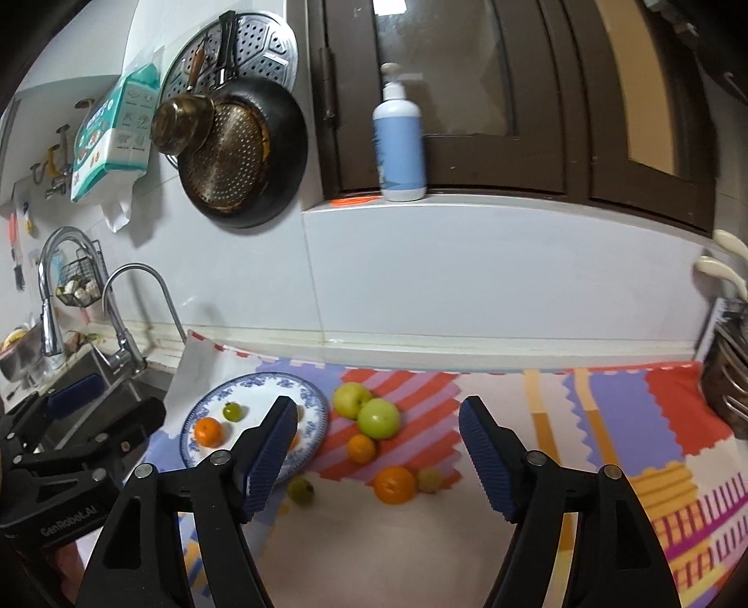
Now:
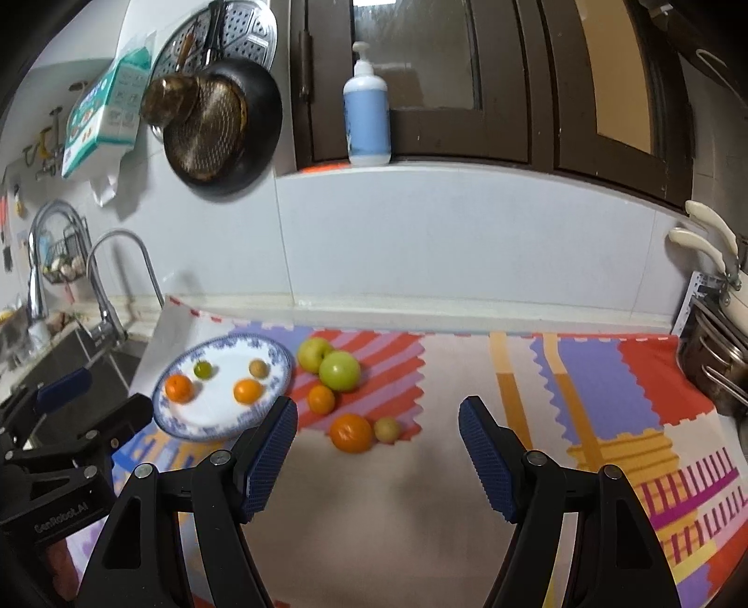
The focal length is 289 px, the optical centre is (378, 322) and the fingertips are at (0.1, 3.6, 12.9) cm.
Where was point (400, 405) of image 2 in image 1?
[440, 452]
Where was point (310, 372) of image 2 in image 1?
[347, 417]
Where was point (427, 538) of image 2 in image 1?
[468, 579]
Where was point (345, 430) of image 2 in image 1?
[390, 483]
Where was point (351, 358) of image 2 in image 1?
[390, 405]
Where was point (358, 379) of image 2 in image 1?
[398, 426]
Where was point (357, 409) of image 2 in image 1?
[397, 457]
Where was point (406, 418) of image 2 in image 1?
[445, 466]
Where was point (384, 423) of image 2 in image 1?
[425, 472]
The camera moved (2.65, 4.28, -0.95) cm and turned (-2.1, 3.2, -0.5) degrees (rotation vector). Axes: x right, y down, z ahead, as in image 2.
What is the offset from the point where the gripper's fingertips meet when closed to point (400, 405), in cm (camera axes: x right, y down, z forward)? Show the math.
Match in image 1: (440, 452)
Lens distortion: too large to triangulate
Estimated depth ≈ 32.3 cm
Right of the camera ≈ 2.6 cm
Down from the camera ≈ 9.7 cm
From the fingertips = (right, down, depth) - fingertips = (2.6, 9.7, 32.3) - (0.1, 3.6, 12.9) = (2.5, 6.1, 19.4) cm
Between the fingers? no
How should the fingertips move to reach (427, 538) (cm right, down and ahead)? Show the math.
Match in image 1: (468, 579)
Lens distortion: too large to triangulate
Estimated depth ≈ 18.7 cm
Right of the camera ≈ 4.1 cm
Down from the camera ≈ 17.9 cm
From the fingertips = (right, down, depth) - fingertips = (4.1, 17.9, 18.7) - (0.1, 3.6, 12.9) = (4.0, 14.3, 5.8) cm
Between the fingers? no
